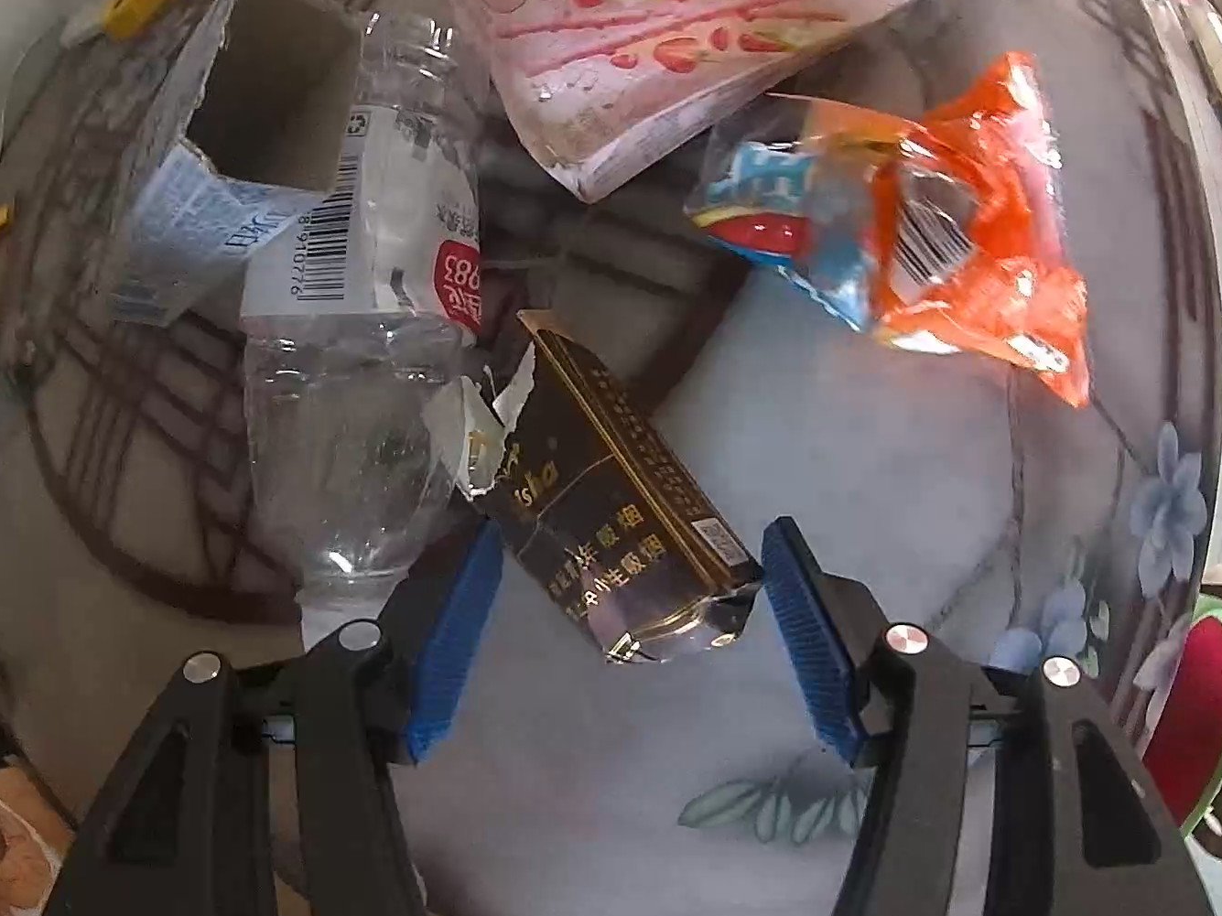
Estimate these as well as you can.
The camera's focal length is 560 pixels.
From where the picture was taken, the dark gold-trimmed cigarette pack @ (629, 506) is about 11 centimetres away.
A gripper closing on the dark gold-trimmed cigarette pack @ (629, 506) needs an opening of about 4 centimetres.
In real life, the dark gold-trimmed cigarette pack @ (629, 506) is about 7 centimetres long.
